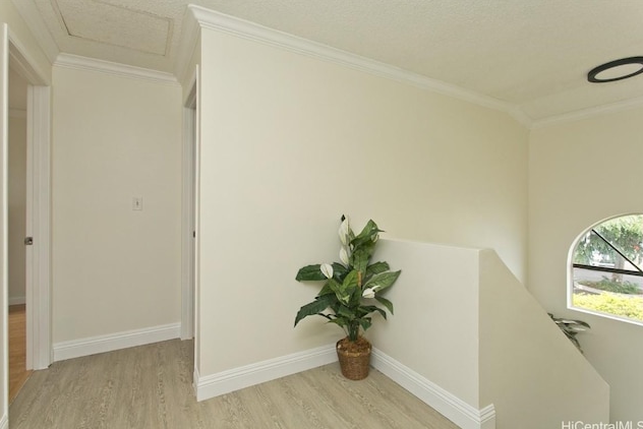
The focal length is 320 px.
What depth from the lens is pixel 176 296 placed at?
2842mm

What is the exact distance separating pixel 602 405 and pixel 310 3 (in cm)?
337

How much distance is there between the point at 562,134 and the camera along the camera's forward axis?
12.2 feet

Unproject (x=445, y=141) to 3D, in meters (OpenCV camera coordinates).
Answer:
(1.18, -0.70, 3.10)

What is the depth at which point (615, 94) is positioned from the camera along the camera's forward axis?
10.3 ft

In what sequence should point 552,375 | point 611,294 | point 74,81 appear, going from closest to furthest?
point 552,375 < point 74,81 < point 611,294

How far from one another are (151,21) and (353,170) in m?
1.65

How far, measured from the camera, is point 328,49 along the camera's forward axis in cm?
236

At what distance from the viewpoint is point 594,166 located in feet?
11.4

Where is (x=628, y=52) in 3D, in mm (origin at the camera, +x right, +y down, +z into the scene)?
(2271, -1201, 2410)

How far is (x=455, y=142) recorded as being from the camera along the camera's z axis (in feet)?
10.4

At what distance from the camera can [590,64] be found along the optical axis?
2.61 metres

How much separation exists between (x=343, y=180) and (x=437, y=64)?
4.12ft

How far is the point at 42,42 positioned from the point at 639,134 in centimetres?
509

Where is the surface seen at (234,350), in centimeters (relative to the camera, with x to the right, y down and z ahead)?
(-56, 87, 206)

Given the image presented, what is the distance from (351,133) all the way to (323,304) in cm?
130

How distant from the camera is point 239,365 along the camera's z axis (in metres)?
2.08

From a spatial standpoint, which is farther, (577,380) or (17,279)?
(17,279)

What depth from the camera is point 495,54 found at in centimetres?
248

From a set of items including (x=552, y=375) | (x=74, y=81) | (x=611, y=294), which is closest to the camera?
(x=552, y=375)

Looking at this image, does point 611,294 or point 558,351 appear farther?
point 611,294

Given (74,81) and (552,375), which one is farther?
(74,81)

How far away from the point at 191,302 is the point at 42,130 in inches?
66.4
